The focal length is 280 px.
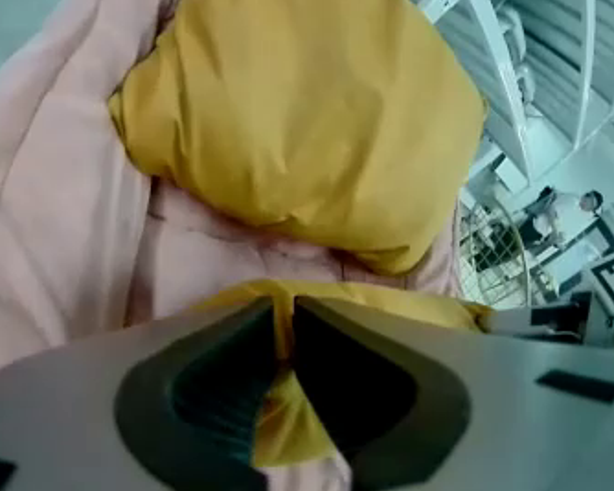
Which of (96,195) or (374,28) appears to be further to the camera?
(374,28)

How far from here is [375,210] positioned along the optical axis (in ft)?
1.020

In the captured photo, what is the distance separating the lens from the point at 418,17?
244 mm

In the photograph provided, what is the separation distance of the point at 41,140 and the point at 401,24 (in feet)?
1.096

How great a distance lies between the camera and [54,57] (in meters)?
0.101

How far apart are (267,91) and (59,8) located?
0.171 meters

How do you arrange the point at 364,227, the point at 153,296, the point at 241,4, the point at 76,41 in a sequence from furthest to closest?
1. the point at 364,227
2. the point at 153,296
3. the point at 241,4
4. the point at 76,41

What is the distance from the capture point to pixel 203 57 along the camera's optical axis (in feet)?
0.525

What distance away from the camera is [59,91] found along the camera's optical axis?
108 millimetres

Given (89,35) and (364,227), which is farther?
(364,227)

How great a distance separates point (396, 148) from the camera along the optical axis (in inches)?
11.09

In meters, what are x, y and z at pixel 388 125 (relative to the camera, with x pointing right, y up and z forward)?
(0.087, 0.119, 0.262)

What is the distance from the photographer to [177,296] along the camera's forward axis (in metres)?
0.293

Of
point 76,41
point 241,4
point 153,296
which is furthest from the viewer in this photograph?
point 153,296

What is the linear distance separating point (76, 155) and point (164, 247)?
18.9cm

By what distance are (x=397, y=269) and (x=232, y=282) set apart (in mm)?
236

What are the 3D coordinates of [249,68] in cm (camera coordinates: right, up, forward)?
(-4.3, 13.2, 17.7)

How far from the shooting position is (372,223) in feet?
1.056

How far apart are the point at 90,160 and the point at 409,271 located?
0.427 meters

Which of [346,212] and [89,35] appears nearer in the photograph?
[89,35]

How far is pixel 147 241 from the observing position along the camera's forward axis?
0.284m

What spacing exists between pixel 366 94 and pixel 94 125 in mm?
230

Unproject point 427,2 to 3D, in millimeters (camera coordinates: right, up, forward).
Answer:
(242, 427, 364)
